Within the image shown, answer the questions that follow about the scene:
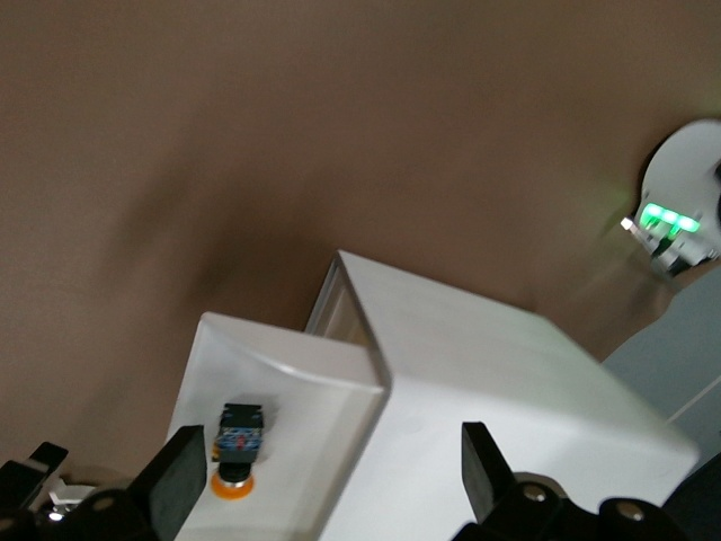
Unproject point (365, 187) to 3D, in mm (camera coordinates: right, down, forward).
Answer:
(3, -105, 543)

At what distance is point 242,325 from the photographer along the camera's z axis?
0.334m

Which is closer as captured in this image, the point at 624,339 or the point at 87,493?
the point at 87,493

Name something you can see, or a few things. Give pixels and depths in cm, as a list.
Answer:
- button [237,445]: 35.4 cm
- cabinet [507,384]: 38.5 cm
- drawer [293,367]: 30.6 cm

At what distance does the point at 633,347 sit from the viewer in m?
0.764

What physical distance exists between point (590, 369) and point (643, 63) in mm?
392

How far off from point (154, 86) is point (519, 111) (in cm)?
42.3

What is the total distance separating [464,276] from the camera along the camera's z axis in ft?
2.062

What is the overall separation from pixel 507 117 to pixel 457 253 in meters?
0.186

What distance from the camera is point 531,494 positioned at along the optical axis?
103mm

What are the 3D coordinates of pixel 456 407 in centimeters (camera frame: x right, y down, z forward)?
(7.1, 10.3, 33.2)

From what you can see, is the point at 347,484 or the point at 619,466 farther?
the point at 619,466

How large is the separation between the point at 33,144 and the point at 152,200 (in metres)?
0.124

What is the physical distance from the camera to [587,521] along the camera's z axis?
0.101m

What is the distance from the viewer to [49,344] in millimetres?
545

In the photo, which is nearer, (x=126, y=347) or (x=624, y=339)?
(x=126, y=347)

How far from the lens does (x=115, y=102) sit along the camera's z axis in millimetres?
451

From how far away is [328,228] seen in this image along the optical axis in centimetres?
55.6
